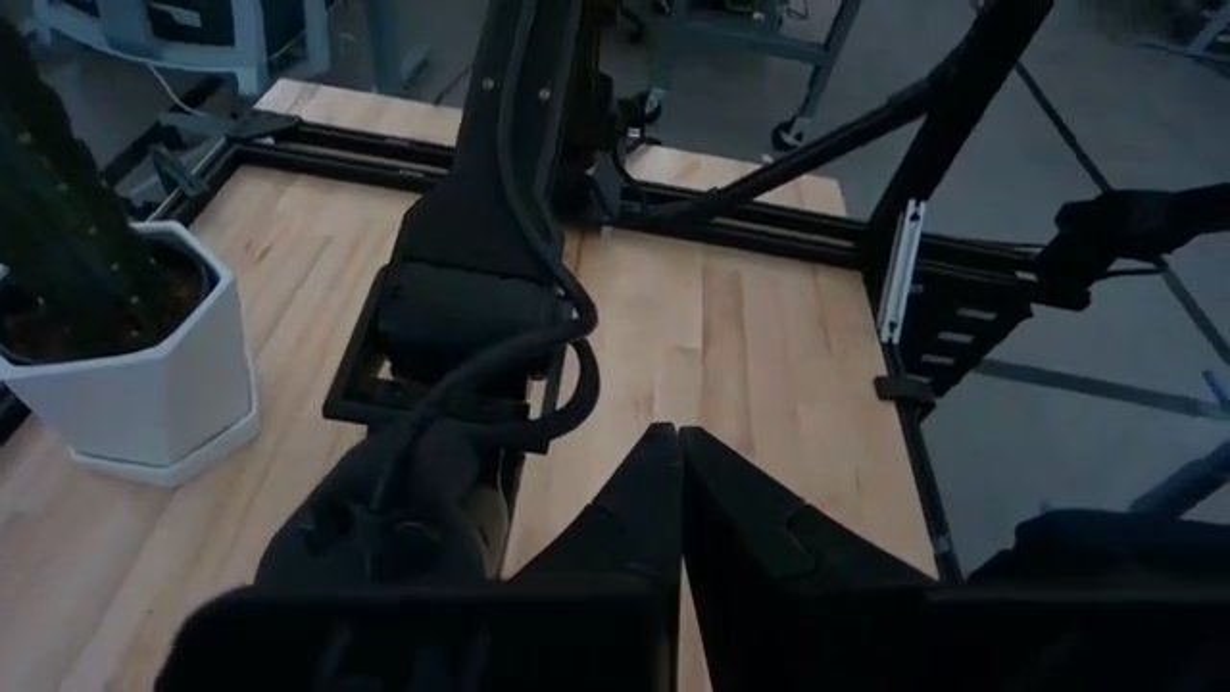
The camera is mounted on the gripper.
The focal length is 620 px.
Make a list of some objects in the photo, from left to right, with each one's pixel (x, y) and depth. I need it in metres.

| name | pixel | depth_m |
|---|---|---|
| green cactus | [95, 287] | 0.362 |
| white hexagonal plant pot | [164, 414] | 0.400 |

